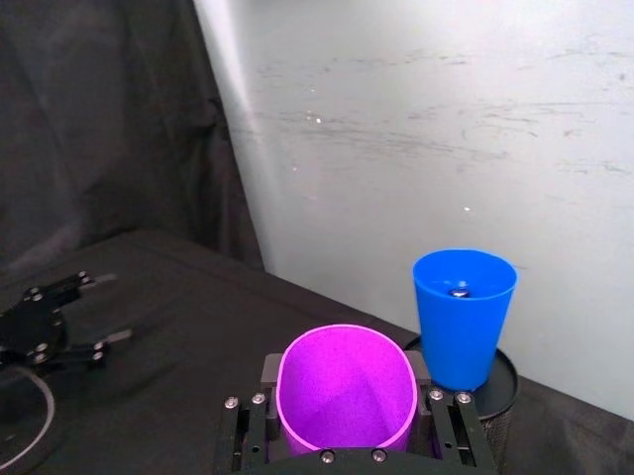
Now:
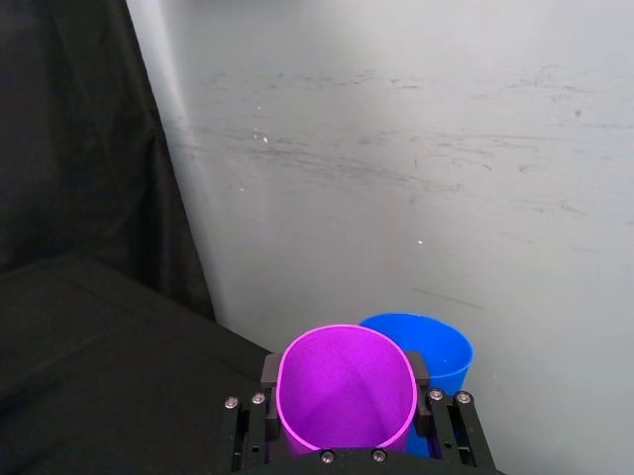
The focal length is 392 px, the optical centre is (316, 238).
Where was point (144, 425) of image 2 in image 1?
[237, 353]
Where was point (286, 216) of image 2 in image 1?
[338, 191]
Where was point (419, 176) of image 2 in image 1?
[466, 146]
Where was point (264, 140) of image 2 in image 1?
[318, 121]
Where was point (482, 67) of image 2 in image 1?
[528, 40]
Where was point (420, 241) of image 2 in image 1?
[467, 208]
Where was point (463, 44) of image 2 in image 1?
[509, 19]
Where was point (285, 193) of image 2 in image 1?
[337, 170]
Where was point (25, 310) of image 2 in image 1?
[119, 271]
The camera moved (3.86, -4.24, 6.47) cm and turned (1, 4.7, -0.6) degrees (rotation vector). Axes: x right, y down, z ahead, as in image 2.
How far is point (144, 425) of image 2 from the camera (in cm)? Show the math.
Same point in image 1: (237, 353)
Lens distortion: small
With the camera's turn undone = (237, 353) rotated by (-1, -4.7, 0.6) degrees = (201, 362)
Shift in y = 362 - 425 = -63 px
Pixels from centre = 362 - 238 = 124 px
Depth = (focal length * move down - pixels from centre * move ahead) / shift = (392 * (-4.24) - 124 * 6.47) / (-63) = (-1662.08 - 802.28) / (-63) = -2464.36 / (-63) = 39.1 cm
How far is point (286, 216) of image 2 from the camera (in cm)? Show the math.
Same point in image 1: (338, 191)
Lens distortion: small
With the camera's turn undone = (338, 191) rotated by (-1, -4.7, 0.6) degrees = (306, 198)
Shift in x = 306 - 286 = 20 px
Pixels from centre = 306 - 316 = -10 px
Depth = (focal length * move right - pixels from centre * move ahead) / shift = (392 * 3.86 - (-10) * 6.47) / 20 = (1513.12 - (-64.7)) / 20 = 1577.82 / 20 = 78.9 cm
